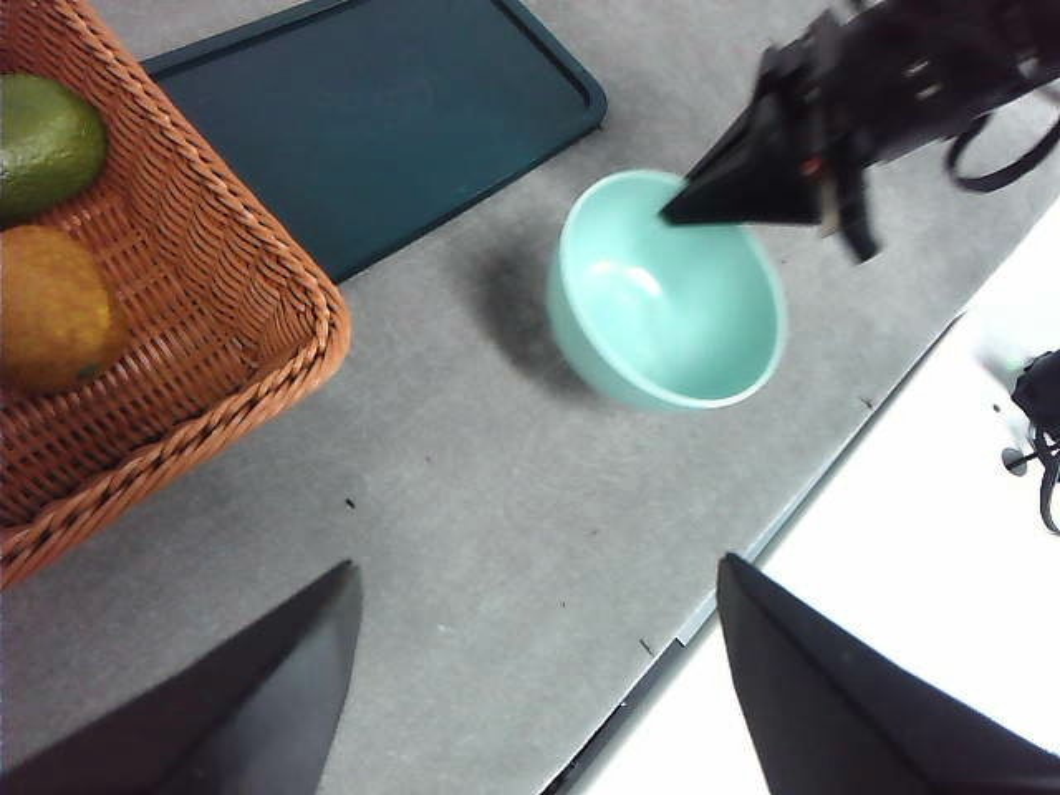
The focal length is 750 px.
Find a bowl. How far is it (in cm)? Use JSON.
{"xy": [666, 290], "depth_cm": 43.0}
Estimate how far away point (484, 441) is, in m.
0.39
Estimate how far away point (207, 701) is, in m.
0.08
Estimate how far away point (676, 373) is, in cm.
40.7
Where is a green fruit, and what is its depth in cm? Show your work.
Position in the image: (42, 139)
Endpoints: (54, 80), (54, 207)
Apparent span = 207 - 80 = 127 px
Actual span ~ 5.5 cm
Distance = focal length * actual span / apparent span = 750 * 5.5 / 127 = 32.5 cm
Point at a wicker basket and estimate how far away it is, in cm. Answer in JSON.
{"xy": [201, 381], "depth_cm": 34.9}
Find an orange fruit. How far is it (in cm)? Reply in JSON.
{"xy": [50, 305], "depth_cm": 29.5}
